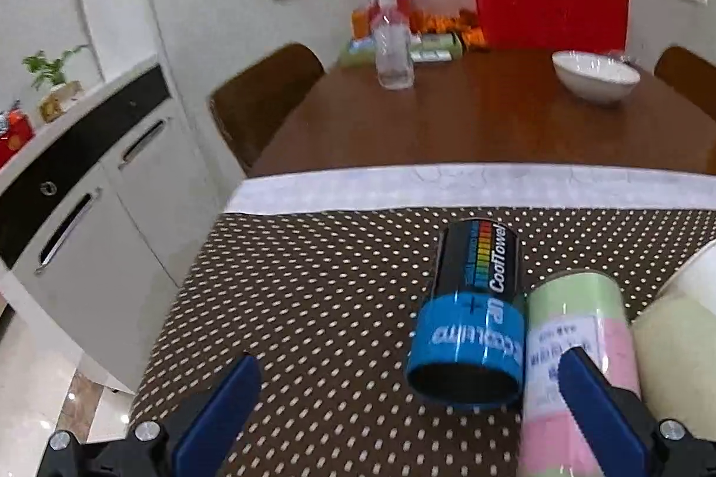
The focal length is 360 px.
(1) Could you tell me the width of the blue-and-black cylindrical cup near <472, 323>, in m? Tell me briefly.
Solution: 0.059 m wide.
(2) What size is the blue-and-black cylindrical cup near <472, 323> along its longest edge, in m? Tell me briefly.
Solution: Roughly 0.121 m at its longest.
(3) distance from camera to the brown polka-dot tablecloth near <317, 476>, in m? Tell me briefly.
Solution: Close to 0.183 m.
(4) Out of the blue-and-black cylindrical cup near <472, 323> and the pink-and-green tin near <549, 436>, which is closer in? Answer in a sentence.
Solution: That's the pink-and-green tin.
